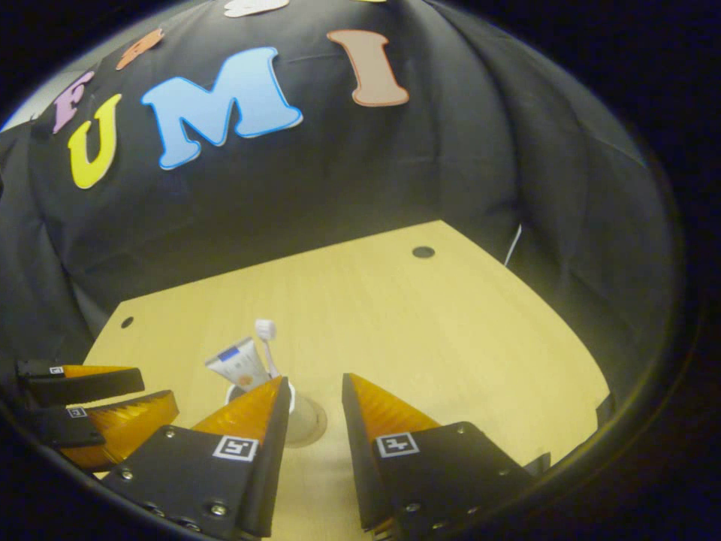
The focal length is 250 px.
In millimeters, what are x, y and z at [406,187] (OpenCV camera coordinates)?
(128, -244, 608)

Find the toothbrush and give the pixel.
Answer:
(266, 334)

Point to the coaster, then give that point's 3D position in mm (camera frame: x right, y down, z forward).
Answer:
(314,428), at (-42, 203, 224)

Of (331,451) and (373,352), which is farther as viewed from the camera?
(373,352)

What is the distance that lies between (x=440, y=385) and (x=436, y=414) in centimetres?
4.4

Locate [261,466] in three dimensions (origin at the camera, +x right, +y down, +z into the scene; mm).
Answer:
(-28, 73, 51)

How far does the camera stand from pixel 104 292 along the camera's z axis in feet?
1.69

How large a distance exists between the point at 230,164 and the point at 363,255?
15.26 inches

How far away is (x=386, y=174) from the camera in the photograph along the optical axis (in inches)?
22.64

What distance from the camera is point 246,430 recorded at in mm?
71

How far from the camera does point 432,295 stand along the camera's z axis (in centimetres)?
42.0

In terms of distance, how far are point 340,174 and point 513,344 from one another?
0.52m

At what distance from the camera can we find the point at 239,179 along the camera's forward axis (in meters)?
0.48

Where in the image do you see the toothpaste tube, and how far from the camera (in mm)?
[238,363], 151 mm

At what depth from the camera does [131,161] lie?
1.105 ft

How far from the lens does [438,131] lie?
1.675ft

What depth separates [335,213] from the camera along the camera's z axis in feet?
1.98

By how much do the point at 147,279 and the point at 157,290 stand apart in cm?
5.6

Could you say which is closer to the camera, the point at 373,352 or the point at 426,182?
the point at 373,352

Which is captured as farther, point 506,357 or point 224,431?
point 506,357
